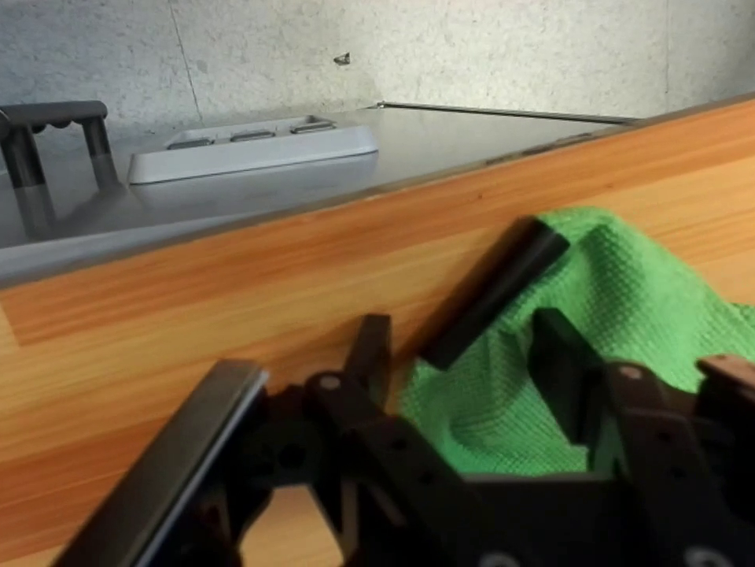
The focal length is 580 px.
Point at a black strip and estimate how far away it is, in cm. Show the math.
Pixel: (495, 295)
Endpoints: (436, 366), (552, 229)
Span in the image = √((552 − 436)² + (366 − 229)²) = 180 px
Actual span ≈ 5.1 cm
Depth = focal length × actual span ÷ span in the image = 580 × 5.1 ÷ 180 = 16.4 cm
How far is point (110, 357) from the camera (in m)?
0.16
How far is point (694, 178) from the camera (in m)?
0.18
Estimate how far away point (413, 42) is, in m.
0.72
